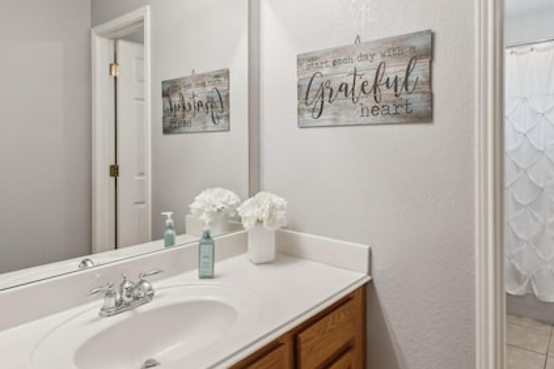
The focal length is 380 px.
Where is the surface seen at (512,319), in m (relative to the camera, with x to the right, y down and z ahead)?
(1.69, 0.96, 2.75)

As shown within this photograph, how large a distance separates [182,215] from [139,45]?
0.63 meters

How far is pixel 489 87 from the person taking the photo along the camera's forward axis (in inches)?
41.8

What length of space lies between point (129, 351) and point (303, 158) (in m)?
0.87

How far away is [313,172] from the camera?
148 cm

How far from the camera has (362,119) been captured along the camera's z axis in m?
1.32

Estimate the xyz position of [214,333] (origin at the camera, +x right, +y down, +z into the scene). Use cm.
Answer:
(-18, 43, 116)

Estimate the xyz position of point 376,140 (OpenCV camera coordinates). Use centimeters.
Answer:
(35, -16, 130)

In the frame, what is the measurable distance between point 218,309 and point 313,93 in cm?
83

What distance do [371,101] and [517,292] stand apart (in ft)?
7.39

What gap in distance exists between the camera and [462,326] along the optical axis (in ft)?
3.89

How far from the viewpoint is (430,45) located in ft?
3.78

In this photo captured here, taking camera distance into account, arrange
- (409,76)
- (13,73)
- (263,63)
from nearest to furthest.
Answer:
(13,73)
(409,76)
(263,63)

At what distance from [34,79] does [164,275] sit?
725mm

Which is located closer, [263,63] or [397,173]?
[397,173]

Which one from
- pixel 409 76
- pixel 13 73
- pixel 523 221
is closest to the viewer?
pixel 13 73

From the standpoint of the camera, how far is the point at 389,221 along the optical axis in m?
1.30

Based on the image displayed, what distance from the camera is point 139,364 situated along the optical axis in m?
1.06

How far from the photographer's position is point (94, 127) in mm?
1167

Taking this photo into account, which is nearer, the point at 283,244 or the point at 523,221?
the point at 283,244

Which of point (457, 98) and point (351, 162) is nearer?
point (457, 98)

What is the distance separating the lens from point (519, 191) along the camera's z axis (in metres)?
2.61

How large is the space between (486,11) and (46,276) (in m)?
1.45
